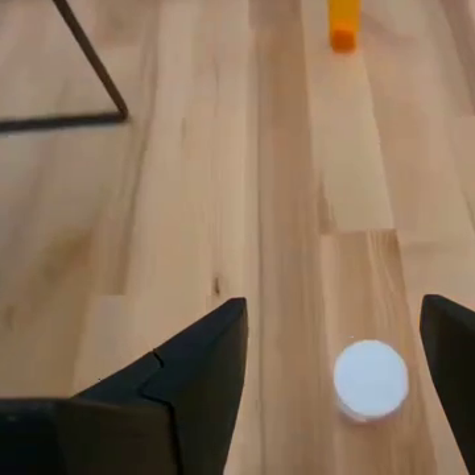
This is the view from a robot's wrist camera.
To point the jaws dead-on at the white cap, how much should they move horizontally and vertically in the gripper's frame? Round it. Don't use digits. Two centimetres right and four centimetres down.
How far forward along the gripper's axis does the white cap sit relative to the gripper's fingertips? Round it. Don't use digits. Three centimetres.
